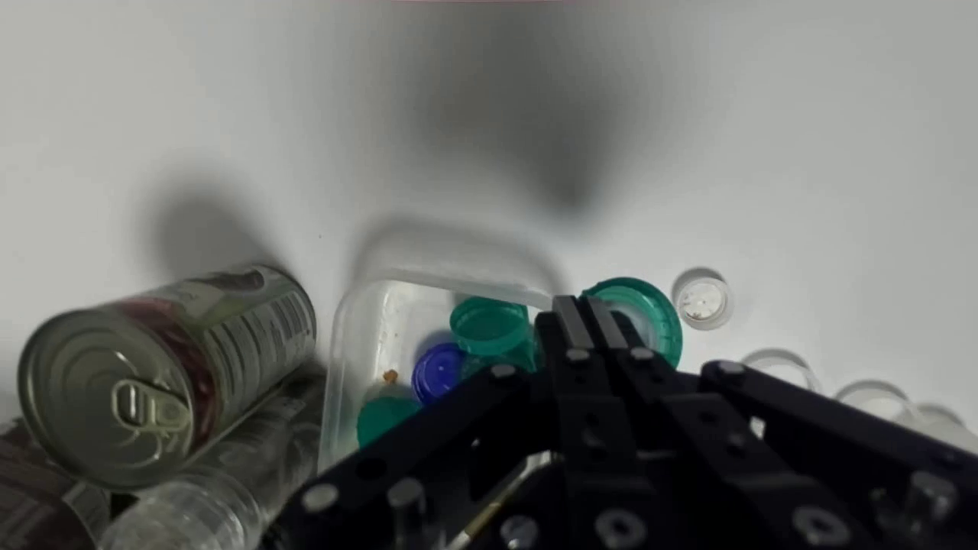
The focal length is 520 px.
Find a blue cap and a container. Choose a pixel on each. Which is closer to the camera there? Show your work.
Blue cap: at (436, 375), depth ≈ 28.1 cm
Container: at (147, 369), depth ≈ 19.9 cm
Compare the depths: 19.9 < 28.1
Closer to the camera: container
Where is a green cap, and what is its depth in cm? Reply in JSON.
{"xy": [487, 321], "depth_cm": 26.5}
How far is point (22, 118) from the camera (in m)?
0.301
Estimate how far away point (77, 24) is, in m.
0.285
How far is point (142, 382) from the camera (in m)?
0.201
